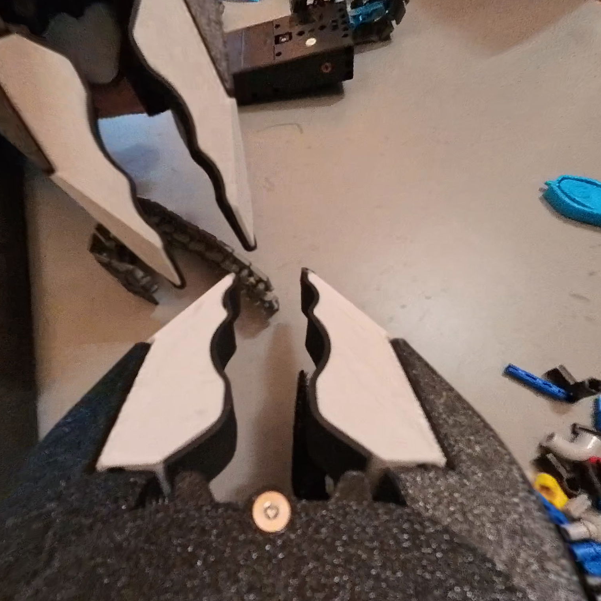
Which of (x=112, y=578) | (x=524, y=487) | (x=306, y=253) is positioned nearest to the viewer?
(x=112, y=578)

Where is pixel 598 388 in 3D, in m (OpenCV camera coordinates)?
(0.124, 0.037, 0.144)

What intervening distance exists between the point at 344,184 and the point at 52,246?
20.4cm

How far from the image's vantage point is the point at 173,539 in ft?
0.15

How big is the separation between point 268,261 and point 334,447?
141 mm

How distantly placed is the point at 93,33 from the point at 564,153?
0.27 m

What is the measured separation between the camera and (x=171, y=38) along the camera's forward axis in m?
0.12

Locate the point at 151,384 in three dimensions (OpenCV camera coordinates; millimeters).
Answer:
(-38, 21, 76)

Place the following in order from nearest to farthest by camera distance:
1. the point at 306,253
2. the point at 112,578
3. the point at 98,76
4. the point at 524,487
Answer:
the point at 112,578
the point at 524,487
the point at 98,76
the point at 306,253

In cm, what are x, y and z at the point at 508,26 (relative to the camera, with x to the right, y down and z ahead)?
(17.3, -23.3, 29.3)

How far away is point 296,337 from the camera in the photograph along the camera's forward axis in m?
0.17

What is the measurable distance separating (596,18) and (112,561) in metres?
0.45

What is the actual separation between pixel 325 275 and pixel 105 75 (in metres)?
0.14

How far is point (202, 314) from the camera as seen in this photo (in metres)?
0.10

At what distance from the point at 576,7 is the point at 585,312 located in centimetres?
29.7

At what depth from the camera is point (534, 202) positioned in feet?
0.68

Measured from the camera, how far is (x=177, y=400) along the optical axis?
73 mm

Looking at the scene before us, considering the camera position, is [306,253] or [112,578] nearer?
[112,578]

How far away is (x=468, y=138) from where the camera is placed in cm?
23.5

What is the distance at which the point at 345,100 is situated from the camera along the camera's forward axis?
0.26m

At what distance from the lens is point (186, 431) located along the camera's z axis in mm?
66

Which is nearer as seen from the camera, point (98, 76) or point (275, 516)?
point (275, 516)
